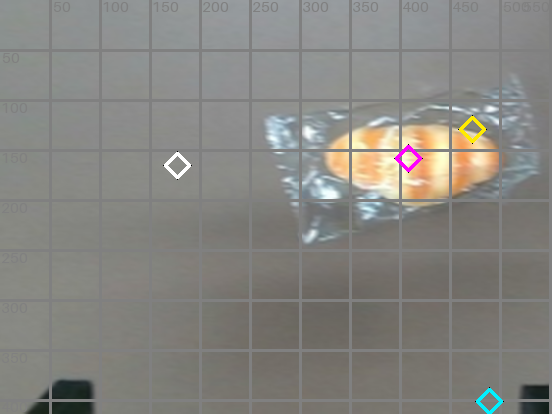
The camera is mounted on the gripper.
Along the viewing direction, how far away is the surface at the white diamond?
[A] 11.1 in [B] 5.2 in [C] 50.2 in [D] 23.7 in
D
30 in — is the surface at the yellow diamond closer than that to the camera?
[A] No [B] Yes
B
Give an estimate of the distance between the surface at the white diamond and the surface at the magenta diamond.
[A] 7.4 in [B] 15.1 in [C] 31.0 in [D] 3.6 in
A
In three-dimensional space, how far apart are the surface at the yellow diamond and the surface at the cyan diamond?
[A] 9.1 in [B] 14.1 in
A
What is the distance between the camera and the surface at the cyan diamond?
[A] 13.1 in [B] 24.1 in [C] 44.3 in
B
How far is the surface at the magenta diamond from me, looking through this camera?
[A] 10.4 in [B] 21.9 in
B
